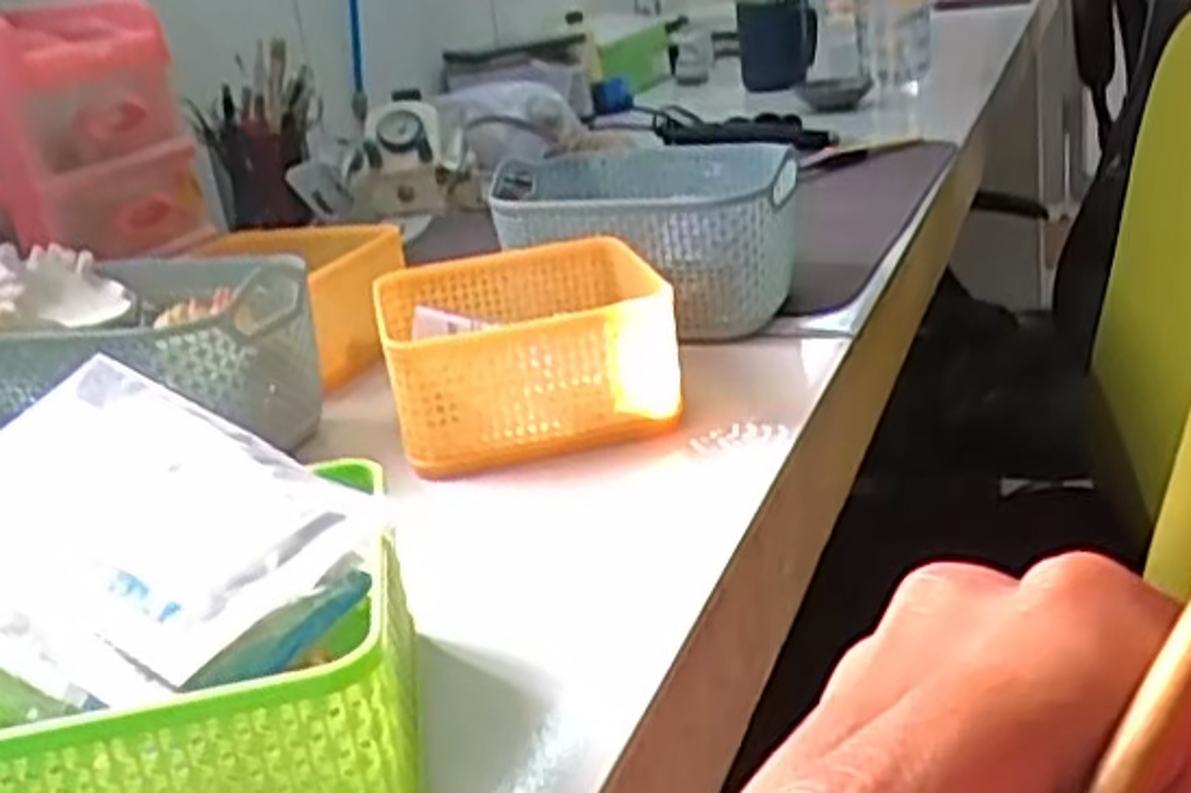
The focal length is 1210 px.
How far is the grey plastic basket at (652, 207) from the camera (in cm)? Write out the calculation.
Endpoints: (494, 231), (798, 223)
True span ≈ 17.5 cm
Apparent span = √((798 - 494)² + (231 - 223)²) = 304 px
Depth = focal length · true span / apparent span = 1210 · 17.5 / 304 = 69.7 cm
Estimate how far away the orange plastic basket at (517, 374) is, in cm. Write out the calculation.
Endpoints: (388, 381), (676, 323)
True span ≈ 14.4 cm
Apparent span = √((676 - 388)² + (381 - 323)²) = 294 px
Depth = focal length · true span / apparent span = 1210 · 14.4 / 294 = 59.3 cm
